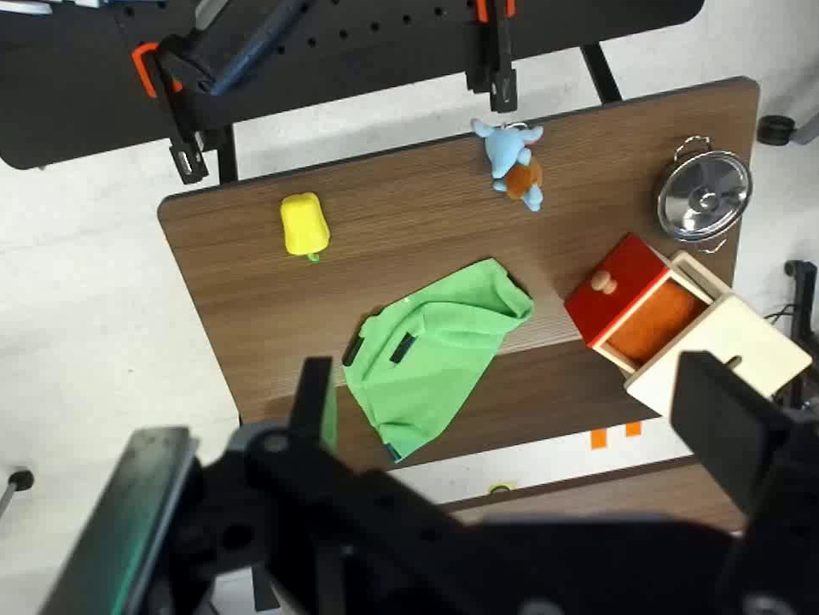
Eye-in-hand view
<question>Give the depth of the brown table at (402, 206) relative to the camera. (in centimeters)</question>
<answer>67.4 cm</answer>
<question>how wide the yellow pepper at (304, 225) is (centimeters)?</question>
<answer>4.7 cm</answer>
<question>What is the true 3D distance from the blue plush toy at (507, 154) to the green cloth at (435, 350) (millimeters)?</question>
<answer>268 mm</answer>
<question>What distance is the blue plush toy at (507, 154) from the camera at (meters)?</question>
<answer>0.613 m</answer>
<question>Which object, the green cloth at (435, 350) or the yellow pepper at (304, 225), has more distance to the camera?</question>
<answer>the green cloth</answer>
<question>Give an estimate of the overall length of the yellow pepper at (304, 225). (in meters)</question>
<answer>0.070 m</answer>
